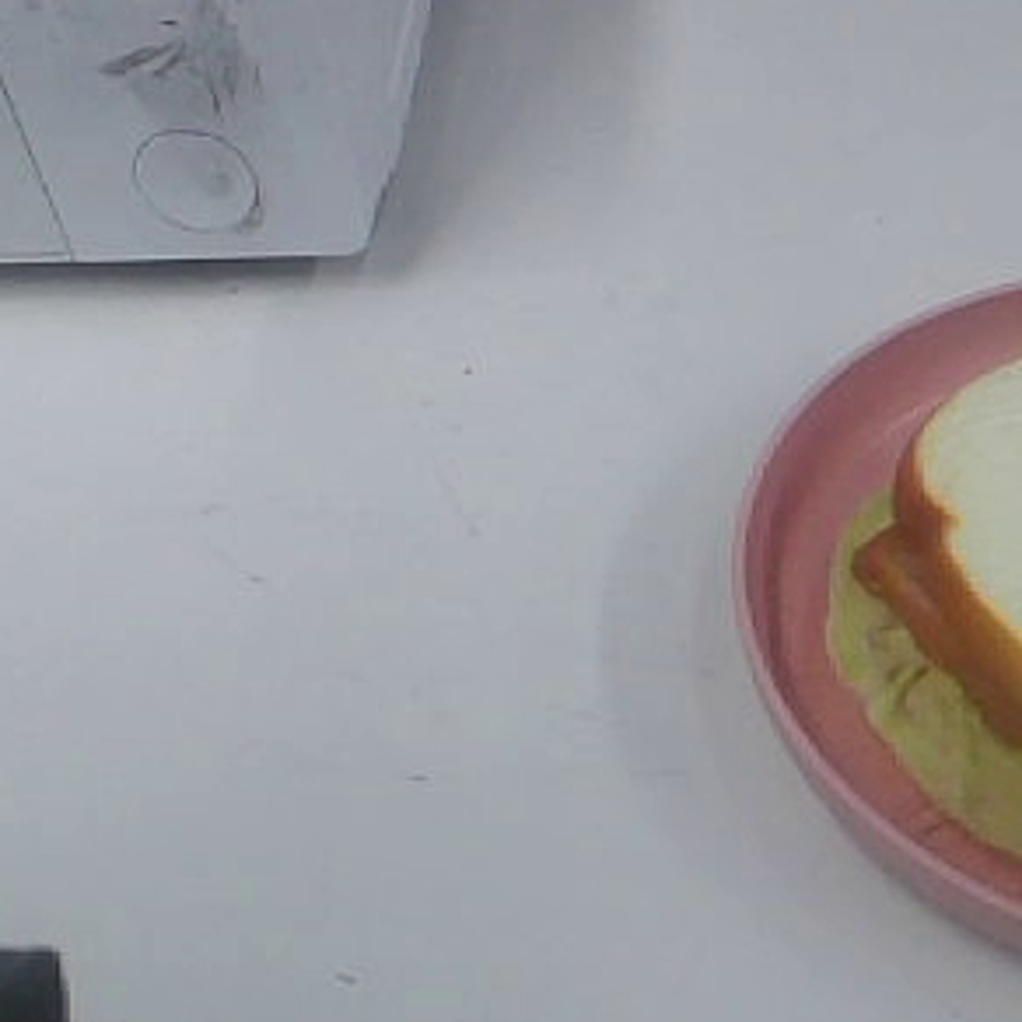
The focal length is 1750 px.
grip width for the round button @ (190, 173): 1.3 in
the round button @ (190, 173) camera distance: 20.0 in
